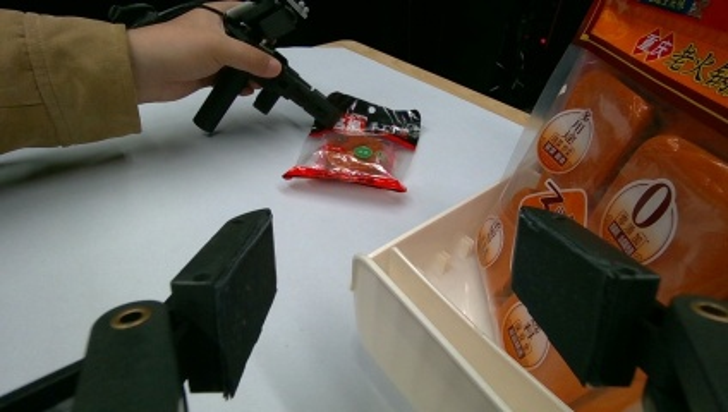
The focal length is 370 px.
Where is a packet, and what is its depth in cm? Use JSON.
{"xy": [359, 151], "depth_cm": 35.3}
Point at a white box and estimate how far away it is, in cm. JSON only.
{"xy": [450, 371], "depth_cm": 13.7}
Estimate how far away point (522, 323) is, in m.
0.197
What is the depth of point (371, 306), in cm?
17.5
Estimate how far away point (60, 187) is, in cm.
33.2
